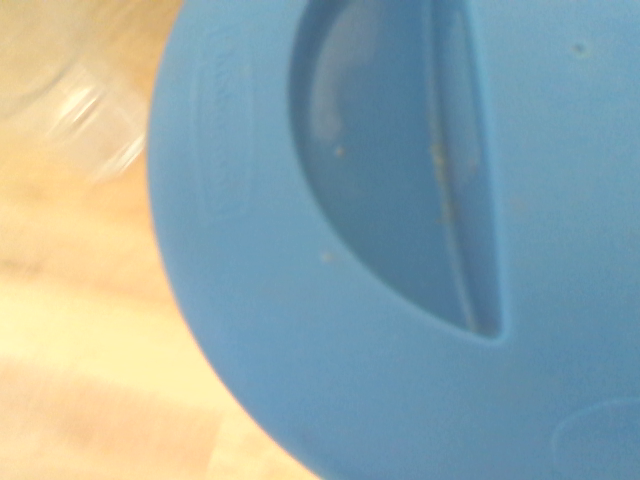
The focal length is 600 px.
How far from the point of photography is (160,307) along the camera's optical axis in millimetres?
414

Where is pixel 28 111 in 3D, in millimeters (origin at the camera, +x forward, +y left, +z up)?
(440, 210, 88)

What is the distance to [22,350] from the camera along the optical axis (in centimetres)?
41.3

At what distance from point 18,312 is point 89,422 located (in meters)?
0.09

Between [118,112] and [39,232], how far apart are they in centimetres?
10.0

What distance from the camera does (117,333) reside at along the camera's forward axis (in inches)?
16.23

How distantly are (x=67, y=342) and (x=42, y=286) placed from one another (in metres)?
0.04

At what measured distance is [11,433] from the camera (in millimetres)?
404

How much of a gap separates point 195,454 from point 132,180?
19.1cm

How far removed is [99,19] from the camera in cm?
45.2

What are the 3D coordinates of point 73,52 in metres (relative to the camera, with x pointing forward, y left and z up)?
(0.447, 0.181, 0.133)

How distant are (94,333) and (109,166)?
0.382ft

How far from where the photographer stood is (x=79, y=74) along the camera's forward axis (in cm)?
44.4

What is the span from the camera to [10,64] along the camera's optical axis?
44.7 centimetres

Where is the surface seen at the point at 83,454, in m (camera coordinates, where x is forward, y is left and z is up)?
(0.400, 0.155, -0.144)

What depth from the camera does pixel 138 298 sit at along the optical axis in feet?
1.36

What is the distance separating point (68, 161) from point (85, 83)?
5.9 cm

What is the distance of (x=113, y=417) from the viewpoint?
0.40 m
